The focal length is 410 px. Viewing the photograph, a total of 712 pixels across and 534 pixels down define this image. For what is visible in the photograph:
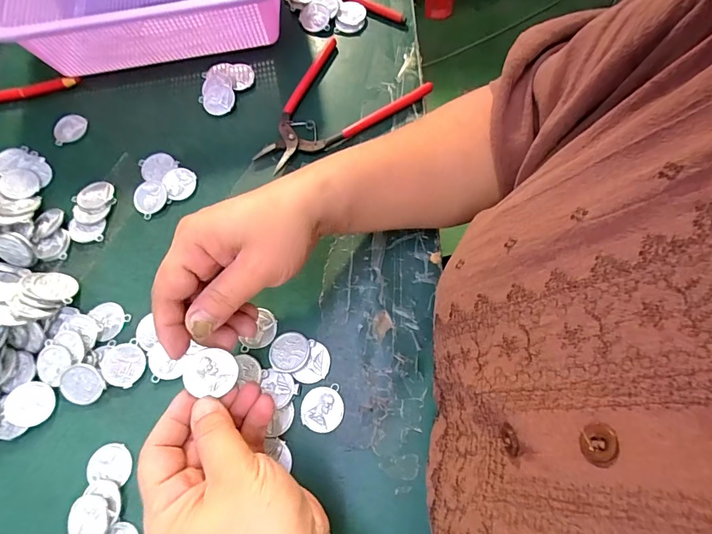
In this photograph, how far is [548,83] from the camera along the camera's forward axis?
262 millimetres

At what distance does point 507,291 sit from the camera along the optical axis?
201 mm

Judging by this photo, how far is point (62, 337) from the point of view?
300 millimetres

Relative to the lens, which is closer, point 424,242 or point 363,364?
point 363,364

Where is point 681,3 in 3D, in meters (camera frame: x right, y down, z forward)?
(0.136, -0.110, 0.171)

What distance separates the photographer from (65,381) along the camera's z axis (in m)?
0.292

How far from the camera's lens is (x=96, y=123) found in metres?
0.384

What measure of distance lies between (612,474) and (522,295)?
7.8 cm

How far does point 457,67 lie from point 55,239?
132.0 centimetres

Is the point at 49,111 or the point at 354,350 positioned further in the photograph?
the point at 49,111

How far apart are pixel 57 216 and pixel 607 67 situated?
0.401 meters

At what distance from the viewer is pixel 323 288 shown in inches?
12.52

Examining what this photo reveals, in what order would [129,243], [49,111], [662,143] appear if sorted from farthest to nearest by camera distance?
[49,111], [129,243], [662,143]

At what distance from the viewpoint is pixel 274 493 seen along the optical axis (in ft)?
0.647

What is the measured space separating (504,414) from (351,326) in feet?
0.469

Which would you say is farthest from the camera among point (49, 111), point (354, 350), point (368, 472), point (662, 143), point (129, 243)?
point (49, 111)

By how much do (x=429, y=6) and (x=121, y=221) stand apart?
1.488 meters

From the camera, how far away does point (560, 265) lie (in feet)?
0.604

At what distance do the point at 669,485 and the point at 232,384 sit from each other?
0.207 m

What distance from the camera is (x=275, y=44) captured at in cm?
40.5

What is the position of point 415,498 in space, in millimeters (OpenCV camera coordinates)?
(38, 149, 265)

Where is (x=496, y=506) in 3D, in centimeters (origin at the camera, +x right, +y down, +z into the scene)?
(6.0, 10.3, 17.6)
